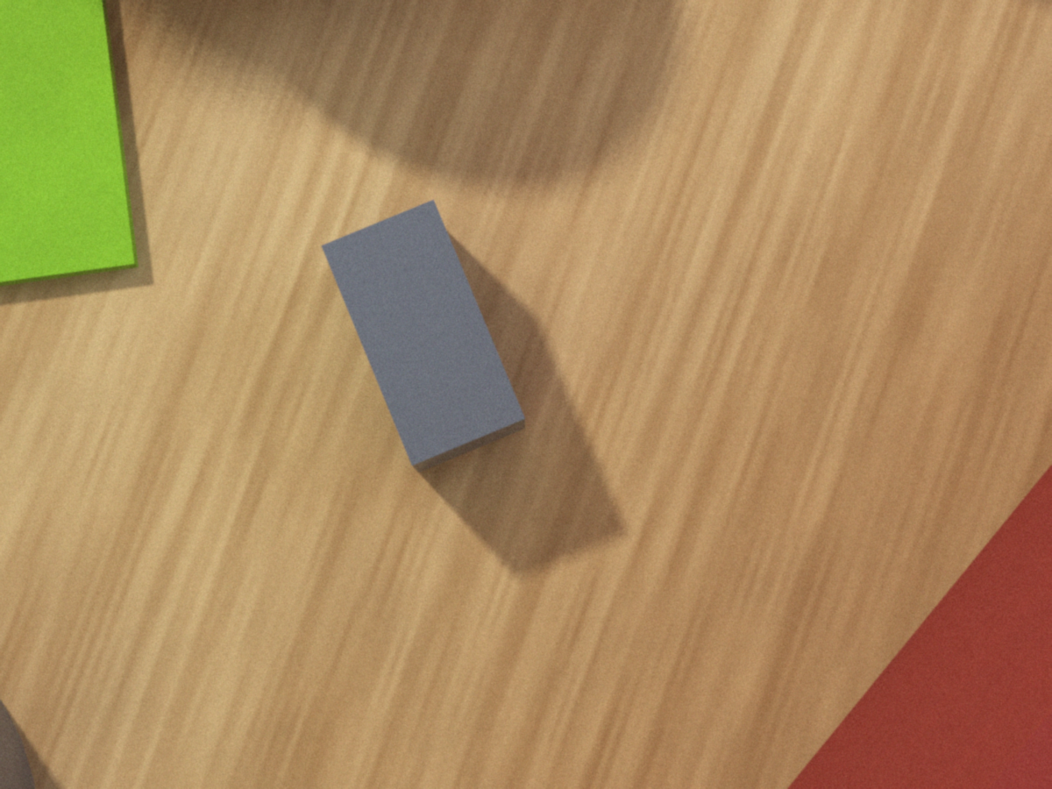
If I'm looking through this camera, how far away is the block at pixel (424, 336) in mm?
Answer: 360
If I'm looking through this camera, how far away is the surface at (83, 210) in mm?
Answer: 381
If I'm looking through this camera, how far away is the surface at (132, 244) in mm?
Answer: 382
